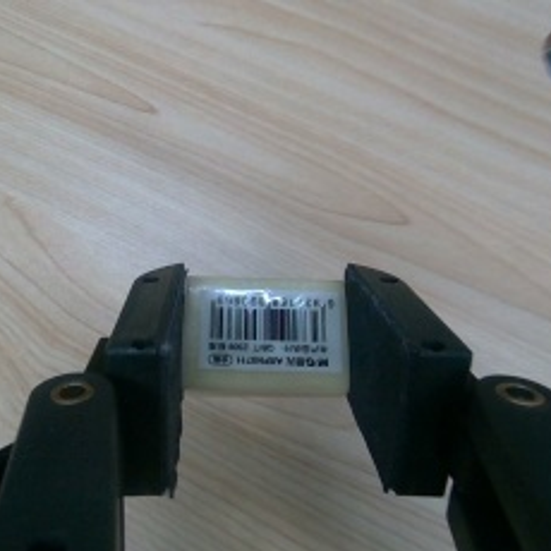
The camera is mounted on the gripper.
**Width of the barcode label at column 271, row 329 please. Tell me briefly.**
0.016 metres or so.

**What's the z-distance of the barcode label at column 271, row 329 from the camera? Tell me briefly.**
Roughly 0.103 metres.

